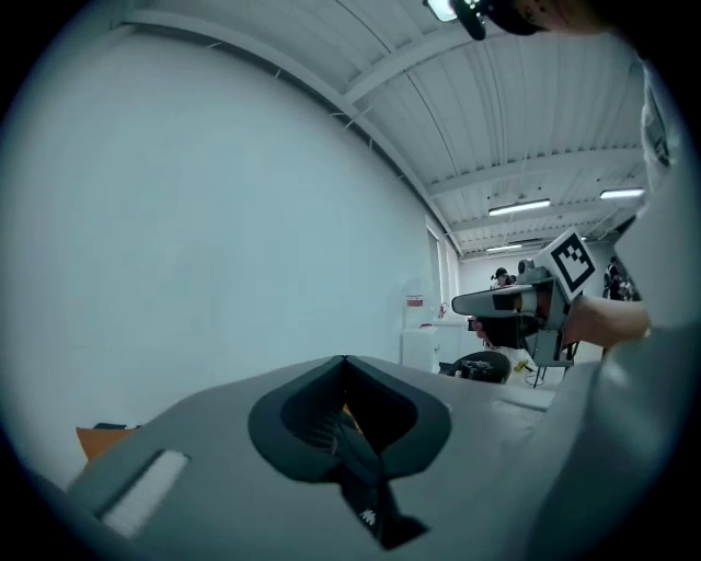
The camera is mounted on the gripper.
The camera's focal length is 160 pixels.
Question: how far is it point column 342, row 176 to point column 250, row 283
[metres]
Answer: about 1.04 meters

Question: Depth estimate for point column 486, row 274, please. [metres]
Answer: about 4.56 meters

Question: Is point column 429, row 181 at less than 1 meter from the camera?
Answer: no

Question: For this image, determine the depth of point column 250, row 283. [metres]
Answer: about 0.65 meters

Question: Is the separation between point column 277, row 189 and the camera under 1.2 meters?
Answer: yes

Question: Give the depth of point column 397, row 217 relative to the camera. [metres]
Answer: about 1.82 meters

